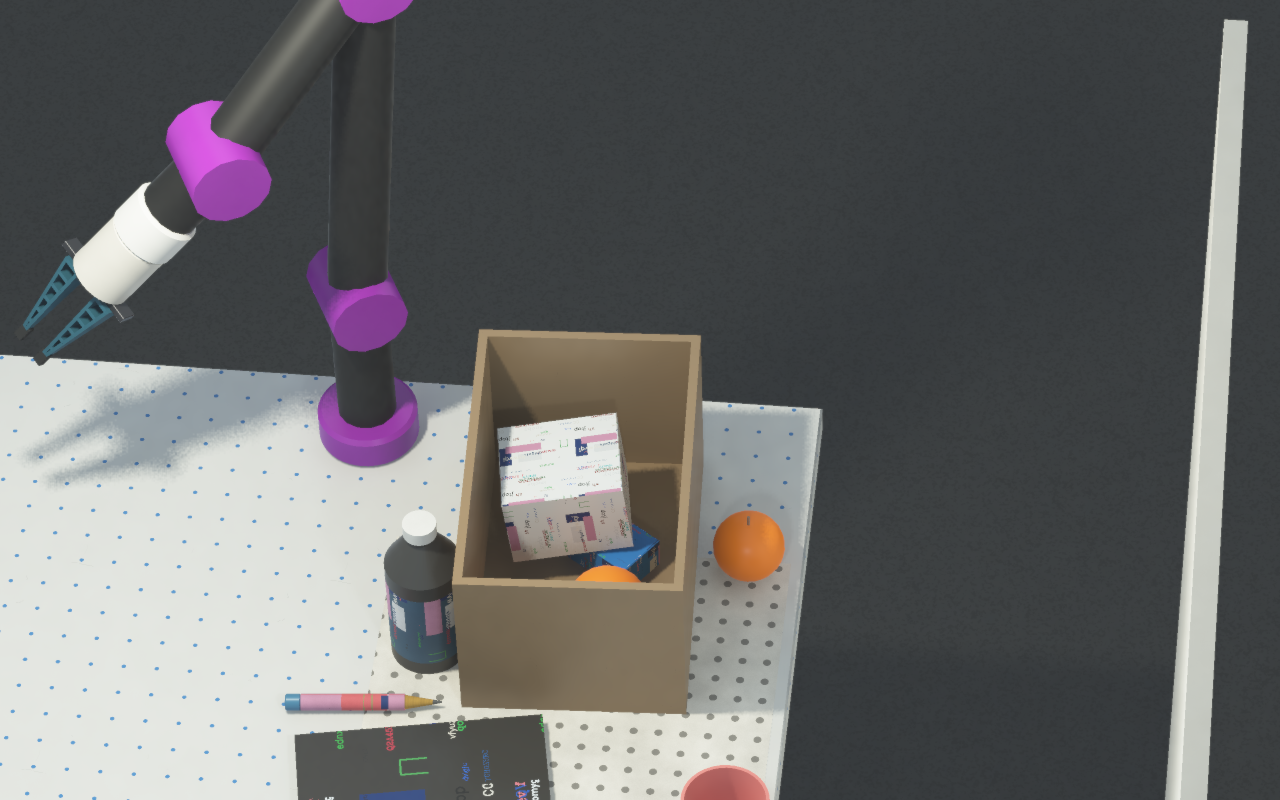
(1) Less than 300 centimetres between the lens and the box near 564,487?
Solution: no
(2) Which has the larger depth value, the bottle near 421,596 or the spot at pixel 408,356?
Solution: the spot at pixel 408,356
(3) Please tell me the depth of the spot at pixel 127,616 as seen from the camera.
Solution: ~495 centimetres
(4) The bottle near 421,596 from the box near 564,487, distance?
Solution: ~17 centimetres
